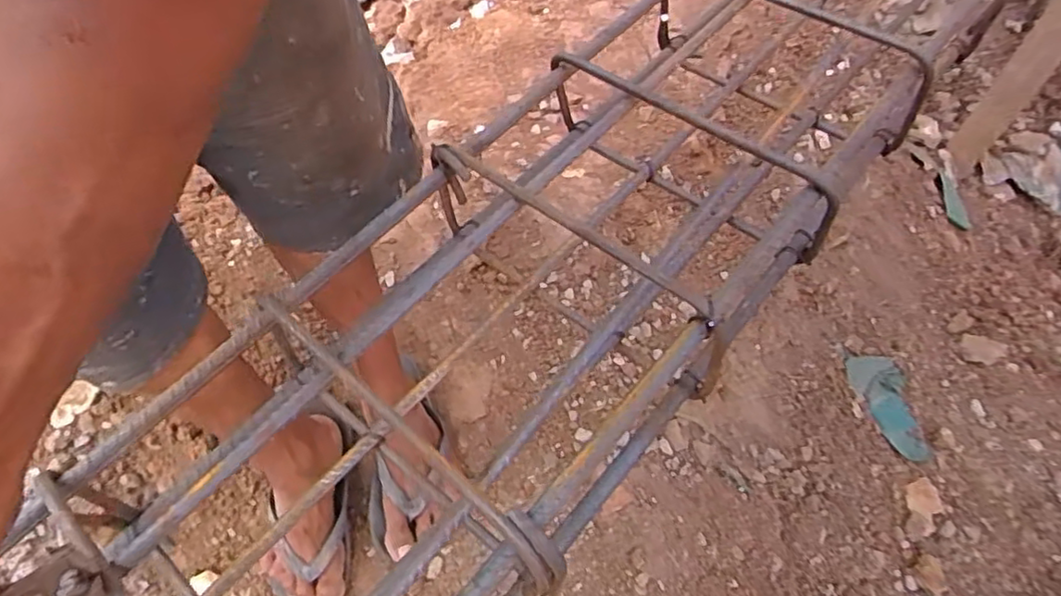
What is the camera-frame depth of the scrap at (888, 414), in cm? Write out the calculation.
Edges: (851, 353), (922, 462)
Physical size parallel to the image plane ~ 21.4 cm
Size in the image = sqrt((922 - 851)**2 + (462 - 353)**2) = 130 px
Focal length ~ 640 px
Depth = focal length * physical size / size in the image = 640 * 21.4 / 130 = 105.4 cm
